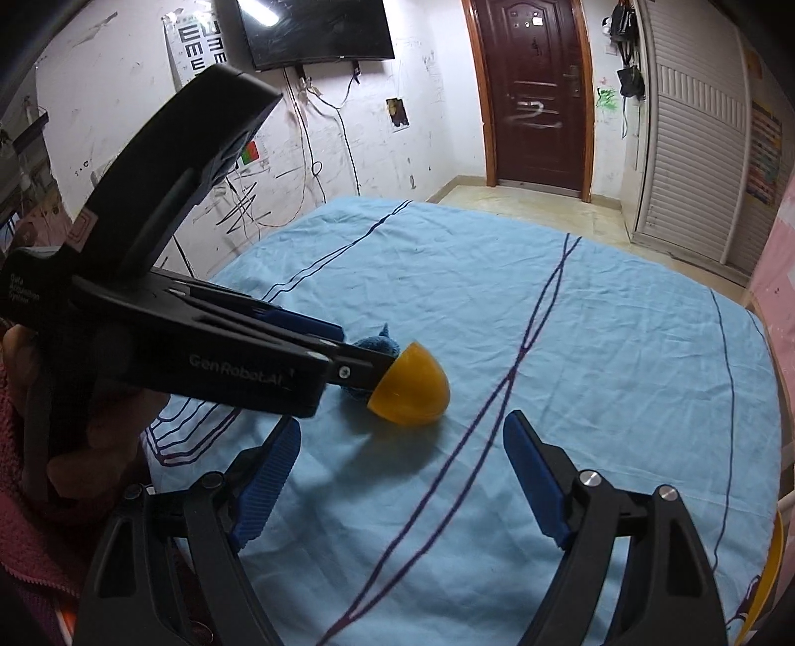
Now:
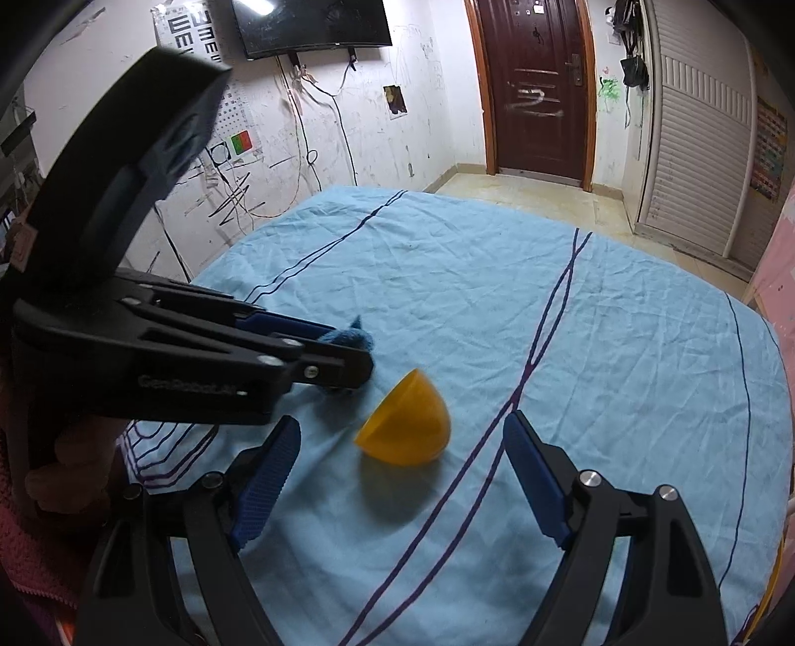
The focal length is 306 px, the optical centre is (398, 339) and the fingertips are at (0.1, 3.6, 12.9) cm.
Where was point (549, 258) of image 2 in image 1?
[541, 259]
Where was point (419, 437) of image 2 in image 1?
[422, 401]
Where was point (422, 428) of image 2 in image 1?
[425, 393]
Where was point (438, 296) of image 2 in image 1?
[442, 293]
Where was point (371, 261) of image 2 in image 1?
[381, 263]
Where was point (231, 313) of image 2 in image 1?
[252, 309]
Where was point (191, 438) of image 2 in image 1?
[213, 418]
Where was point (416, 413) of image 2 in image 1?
[419, 379]
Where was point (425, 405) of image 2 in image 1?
[427, 372]
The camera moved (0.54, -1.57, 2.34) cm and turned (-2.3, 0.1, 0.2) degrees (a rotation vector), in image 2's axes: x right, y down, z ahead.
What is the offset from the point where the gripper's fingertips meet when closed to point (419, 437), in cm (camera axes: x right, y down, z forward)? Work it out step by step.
In image 1: (422, 401)
Lens distortion: small
Corrected for the turn = (422, 401) rotated by (2.3, -0.1, -0.2) degrees = (421, 388)
Disparity in y = 388 − 437 = -49 px
Pixels from centre = 388 − 339 = 49 px
Depth = (focal length × move down − pixels from centre × move ahead) / disparity = (306 × (-1.57) − 49 × 2.34) / (-49) = (-480.42 − 114.66) / (-49) = -595.08 / (-49) = 12.1 cm
Right of the camera = (x − centre x) × depth / focal length = (419 − 398) × 12.1 / 306 = 0.8 cm
Down from the camera = (y − centre y) × depth / focal length = (437 − 339) × 12.1 / 306 = 3.9 cm
From the fingertips = (right, down, depth) − fingertips = (0.8, 3.9, 12.1) − (0.1, 3.6, 12.9) = (0.7, 0.3, -0.8) cm
Between the fingers? yes
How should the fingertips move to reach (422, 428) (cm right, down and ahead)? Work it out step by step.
In image 1: (425, 393)
Lens distortion: small
Corrected for the turn = (425, 393) rotated by (2.3, -0.1, -0.2) degrees = (424, 380)
Disparity in y = 380 − 428 = -48 px
Pixels from centre = 380 − 339 = 41 px
Depth = (focal length × move down − pixels from centre × move ahead) / disparity = (306 × (-1.57) − 41 × 2.34) / (-48) = (-480.42 − 95.94) / (-48) = -576.36 / (-48) = 12.0 cm
Right of the camera = (x − centre x) × depth / focal length = (422 − 398) × 12.0 / 306 = 0.9 cm
Down from the camera = (y − centre y) × depth / focal length = (428 − 339) × 12.0 / 306 = 3.5 cm
From the fingertips = (right, down, depth) − fingertips = (0.9, 3.5, 12.0) − (0.1, 3.6, 12.9) = (0.8, -0.1, -0.9) cm
Between the fingers? yes
